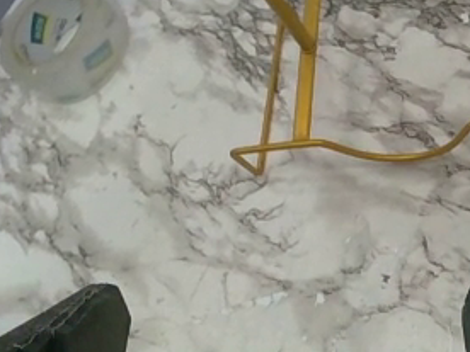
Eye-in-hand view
- If the tape roll were dragged vertically to the bottom of the photo, would the bottom-left quarter contain it?
- Yes.
- The tape roll gets reached by a sideways scan starting at the image centre if the scan goes which way, right or left?
- Left.
